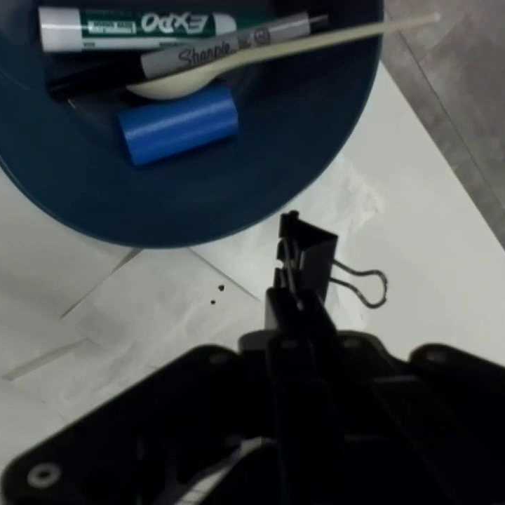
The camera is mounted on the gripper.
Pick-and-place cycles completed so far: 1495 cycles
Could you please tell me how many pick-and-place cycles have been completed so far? So far, 1495 pick-and-place cycles have been completed.
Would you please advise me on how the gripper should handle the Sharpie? Please grip it gently around the middle of its barrel and keep its tip away from surfaces that could be marked.
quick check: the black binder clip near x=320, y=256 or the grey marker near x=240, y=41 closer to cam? The black binder clip
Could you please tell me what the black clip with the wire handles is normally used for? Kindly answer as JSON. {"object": "binder clip", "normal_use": "holding sheets of paper together"}
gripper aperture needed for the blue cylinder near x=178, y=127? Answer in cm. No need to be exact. 3 cm
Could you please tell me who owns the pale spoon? I'm sorry, but the photo can't show who owns the spoon.
